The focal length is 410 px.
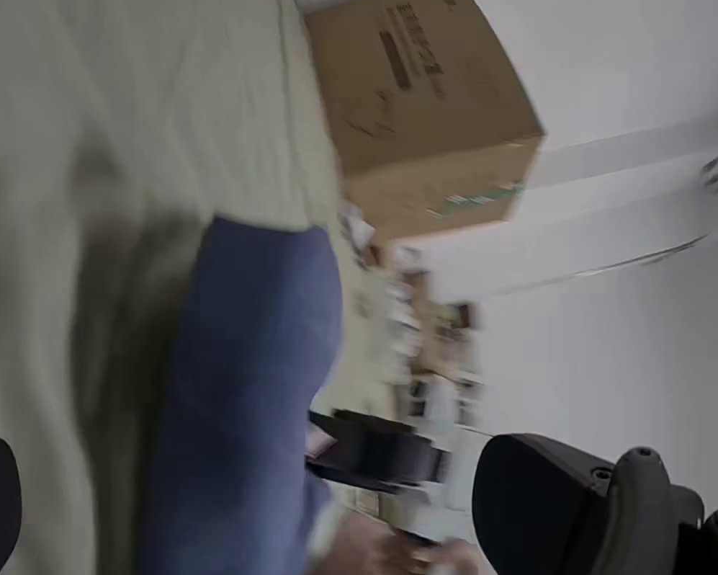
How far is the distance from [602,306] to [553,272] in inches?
20.77

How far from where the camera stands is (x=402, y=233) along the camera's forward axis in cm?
130.2

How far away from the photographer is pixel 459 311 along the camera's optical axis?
319.0cm

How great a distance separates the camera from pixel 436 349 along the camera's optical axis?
210.8cm

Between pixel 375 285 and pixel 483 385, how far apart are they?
7.874 feet

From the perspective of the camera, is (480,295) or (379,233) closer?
(379,233)

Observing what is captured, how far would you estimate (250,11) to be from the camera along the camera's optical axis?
0.367 m

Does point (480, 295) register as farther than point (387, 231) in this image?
Yes

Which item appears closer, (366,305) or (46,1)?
(46,1)

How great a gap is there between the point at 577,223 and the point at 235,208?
3354 millimetres

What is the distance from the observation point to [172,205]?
0.154 metres

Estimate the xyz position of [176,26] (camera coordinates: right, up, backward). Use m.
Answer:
(-0.094, 0.146, -0.179)

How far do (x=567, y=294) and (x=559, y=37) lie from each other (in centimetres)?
217.8

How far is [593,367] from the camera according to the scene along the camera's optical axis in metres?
2.963

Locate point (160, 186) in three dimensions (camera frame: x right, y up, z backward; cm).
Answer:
(-7.8, 4.0, -14.6)

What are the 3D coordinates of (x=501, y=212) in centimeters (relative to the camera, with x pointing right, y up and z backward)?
(46.8, 22.7, -128.1)

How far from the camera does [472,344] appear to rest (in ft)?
10.308

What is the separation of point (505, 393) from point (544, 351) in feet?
1.433

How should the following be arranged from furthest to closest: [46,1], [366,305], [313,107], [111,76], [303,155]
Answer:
1. [366,305]
2. [313,107]
3. [303,155]
4. [111,76]
5. [46,1]

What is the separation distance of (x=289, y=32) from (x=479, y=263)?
2752 millimetres

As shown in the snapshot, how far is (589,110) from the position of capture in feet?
6.102

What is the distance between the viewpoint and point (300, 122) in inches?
20.47

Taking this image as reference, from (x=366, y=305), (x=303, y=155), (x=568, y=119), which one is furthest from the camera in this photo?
(x=568, y=119)
